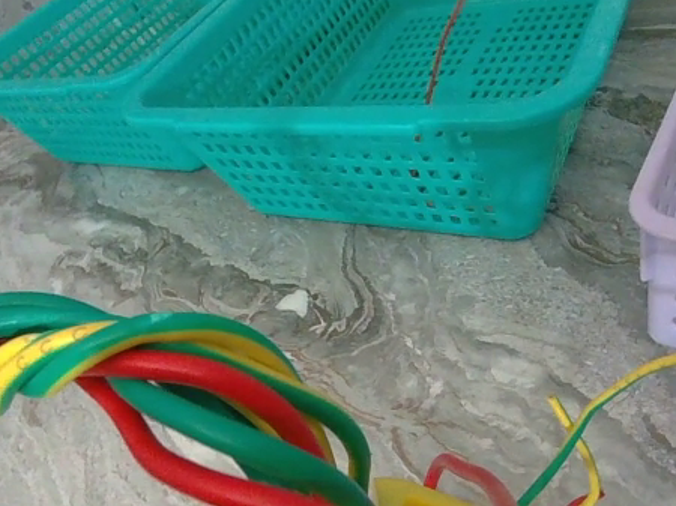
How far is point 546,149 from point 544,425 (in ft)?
0.387

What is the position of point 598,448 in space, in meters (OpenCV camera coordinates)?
(0.104, 0.078, 0.226)

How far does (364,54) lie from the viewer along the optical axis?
50.9 cm

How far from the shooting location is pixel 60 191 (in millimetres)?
534

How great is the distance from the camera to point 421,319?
301mm

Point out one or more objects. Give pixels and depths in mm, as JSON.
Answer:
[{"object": "marble-patterned table", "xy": [392, 334], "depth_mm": 300}]

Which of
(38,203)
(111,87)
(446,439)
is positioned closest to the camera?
(446,439)

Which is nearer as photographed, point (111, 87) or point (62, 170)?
point (111, 87)

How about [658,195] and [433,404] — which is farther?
[433,404]

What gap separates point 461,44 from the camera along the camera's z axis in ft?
1.582

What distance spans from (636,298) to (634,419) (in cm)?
6.4

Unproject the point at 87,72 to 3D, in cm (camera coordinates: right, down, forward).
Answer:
(-25.0, -18.0, 60.1)

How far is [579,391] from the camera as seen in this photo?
24.5 cm

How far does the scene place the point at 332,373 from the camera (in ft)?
0.966

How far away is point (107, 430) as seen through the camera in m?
0.315

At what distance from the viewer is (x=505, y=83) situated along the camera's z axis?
0.427 metres

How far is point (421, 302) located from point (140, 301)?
0.621 ft

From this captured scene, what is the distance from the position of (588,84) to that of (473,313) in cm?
12.1
